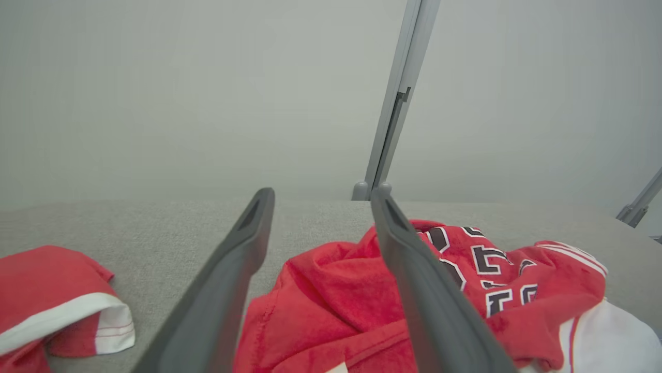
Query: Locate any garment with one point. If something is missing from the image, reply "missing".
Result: [331, 300]
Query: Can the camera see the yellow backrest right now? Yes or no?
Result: no
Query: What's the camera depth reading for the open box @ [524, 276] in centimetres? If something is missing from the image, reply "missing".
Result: missing
